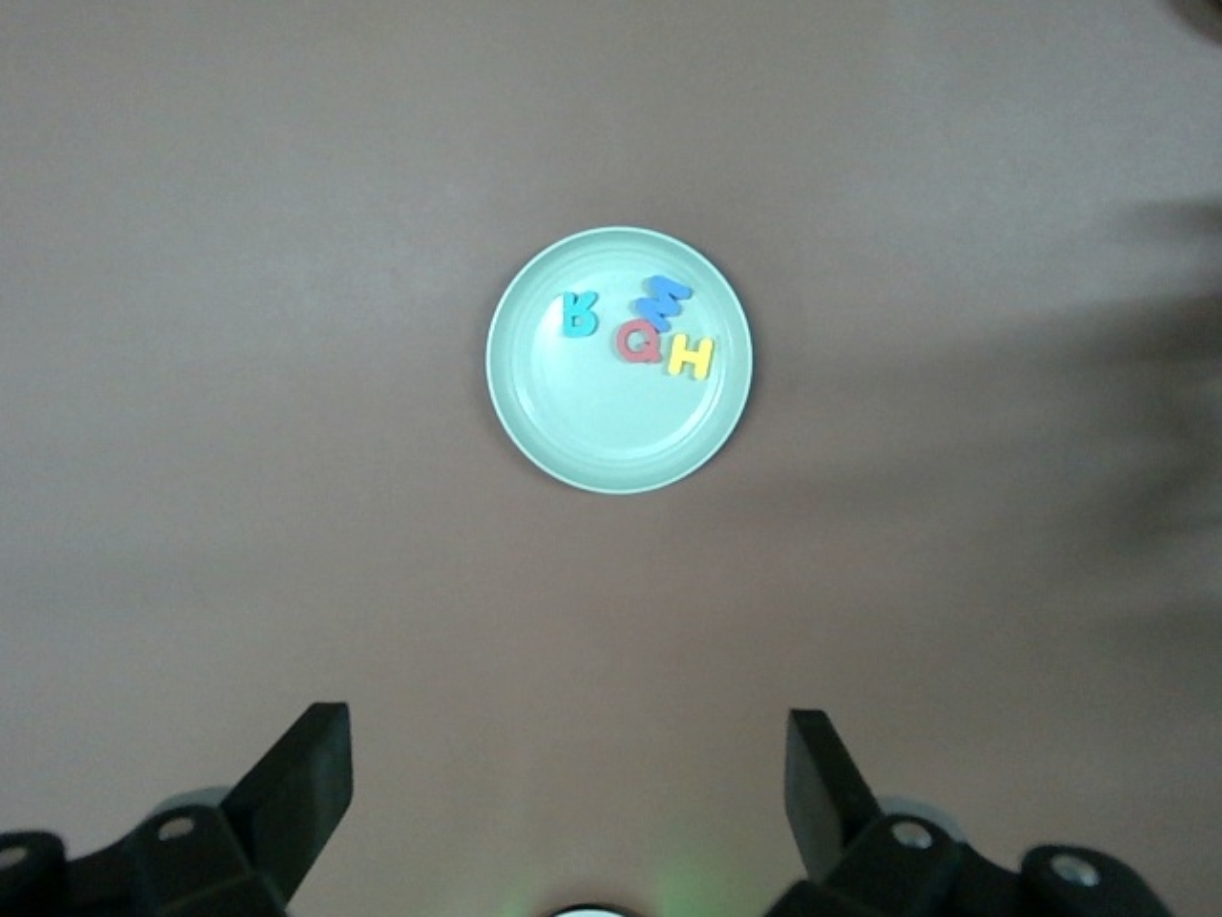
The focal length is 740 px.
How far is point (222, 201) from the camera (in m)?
0.560
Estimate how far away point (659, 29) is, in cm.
53.3
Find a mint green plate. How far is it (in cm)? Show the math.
Position in the image: (613, 425)
Opposite edges: (619, 228), (619, 493)
Apparent size = 493 - 228 = 265 px
Real size ~ 20.0 cm
Depth = focal length * real size / apparent size = 740 * 20.0 / 265 = 55.8 cm
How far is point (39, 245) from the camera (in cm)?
56.8
